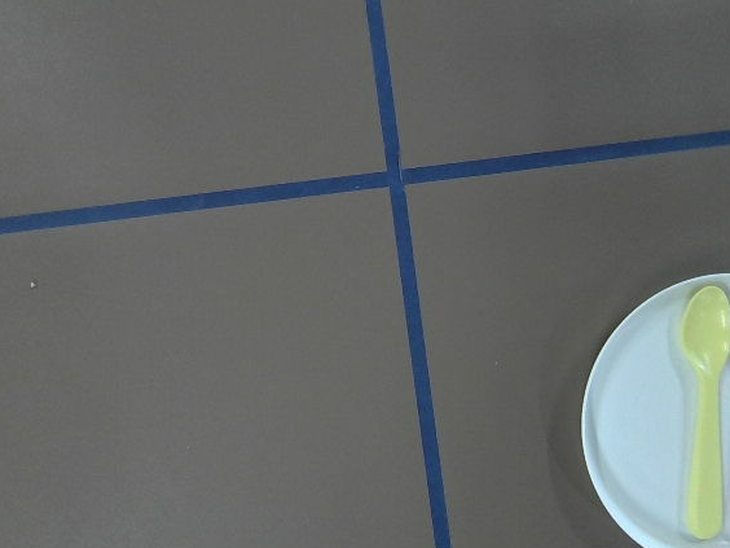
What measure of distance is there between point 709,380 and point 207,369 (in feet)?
1.06

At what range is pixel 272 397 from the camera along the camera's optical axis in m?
0.39

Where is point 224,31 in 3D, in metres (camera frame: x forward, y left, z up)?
(0.387, 0.089, 0.154)

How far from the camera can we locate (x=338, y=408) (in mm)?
389

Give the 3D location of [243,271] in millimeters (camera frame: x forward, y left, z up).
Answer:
(388, 78, 2)

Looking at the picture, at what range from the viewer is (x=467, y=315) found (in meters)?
0.39

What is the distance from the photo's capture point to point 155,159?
0.39 m

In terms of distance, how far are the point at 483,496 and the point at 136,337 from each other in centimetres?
24.7

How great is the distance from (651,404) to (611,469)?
0.162 feet

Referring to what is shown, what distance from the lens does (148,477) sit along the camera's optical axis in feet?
1.27

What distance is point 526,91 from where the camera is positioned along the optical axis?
38.8 cm

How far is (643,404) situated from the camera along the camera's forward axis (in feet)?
1.26

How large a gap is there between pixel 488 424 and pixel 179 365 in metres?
0.20

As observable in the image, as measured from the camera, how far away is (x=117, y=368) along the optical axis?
38.8 cm

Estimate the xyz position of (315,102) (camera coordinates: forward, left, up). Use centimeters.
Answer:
(38.8, 3.2, 11.0)

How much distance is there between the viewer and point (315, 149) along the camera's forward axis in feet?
1.27

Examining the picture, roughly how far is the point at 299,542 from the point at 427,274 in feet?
0.63

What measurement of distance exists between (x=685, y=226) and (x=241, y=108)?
0.30m
